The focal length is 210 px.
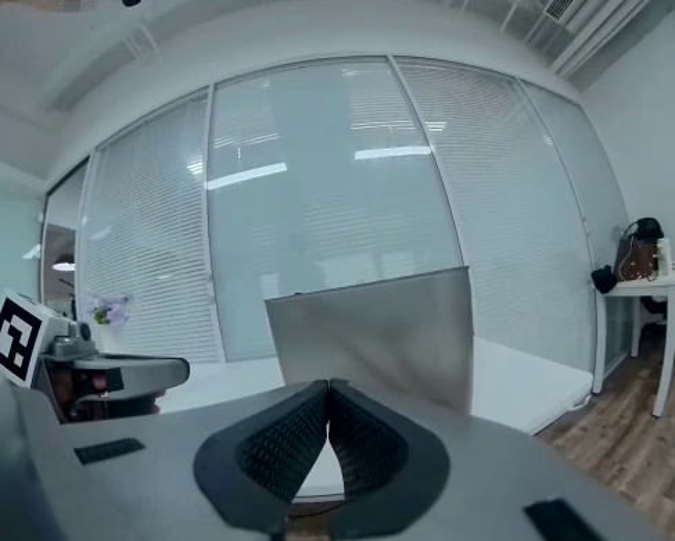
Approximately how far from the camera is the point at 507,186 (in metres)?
0.89

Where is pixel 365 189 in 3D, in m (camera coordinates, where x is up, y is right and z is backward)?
(0.347, 0.119, -0.861)

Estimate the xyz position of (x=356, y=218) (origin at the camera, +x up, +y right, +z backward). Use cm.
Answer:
(21.4, 8.0, -84.8)

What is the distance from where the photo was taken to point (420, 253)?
0.84 m

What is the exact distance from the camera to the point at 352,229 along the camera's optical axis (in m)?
0.84

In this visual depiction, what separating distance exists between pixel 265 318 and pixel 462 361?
73.0 centimetres

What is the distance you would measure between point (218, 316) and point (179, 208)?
0.57m

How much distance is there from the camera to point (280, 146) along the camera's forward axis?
877 millimetres

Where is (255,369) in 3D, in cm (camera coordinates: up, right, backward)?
(-34.6, -28.4, -66.2)

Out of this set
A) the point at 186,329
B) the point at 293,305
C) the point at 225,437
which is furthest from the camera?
the point at 186,329

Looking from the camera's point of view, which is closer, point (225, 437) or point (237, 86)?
point (225, 437)

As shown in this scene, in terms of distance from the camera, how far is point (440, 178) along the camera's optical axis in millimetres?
876

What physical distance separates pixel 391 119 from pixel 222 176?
865 mm

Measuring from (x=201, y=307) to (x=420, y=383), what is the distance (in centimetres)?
89.1

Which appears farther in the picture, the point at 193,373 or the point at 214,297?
the point at 214,297

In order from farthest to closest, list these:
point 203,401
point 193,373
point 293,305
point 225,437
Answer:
point 193,373 → point 203,401 → point 293,305 → point 225,437

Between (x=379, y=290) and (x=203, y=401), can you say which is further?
(x=203, y=401)

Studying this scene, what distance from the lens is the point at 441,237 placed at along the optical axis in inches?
33.47

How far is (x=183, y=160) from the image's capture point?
2.897 feet

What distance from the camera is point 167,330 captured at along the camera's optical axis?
788mm

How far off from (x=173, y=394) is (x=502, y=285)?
52.52 inches

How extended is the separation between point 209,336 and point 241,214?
1.781 feet

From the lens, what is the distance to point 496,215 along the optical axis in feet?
2.86
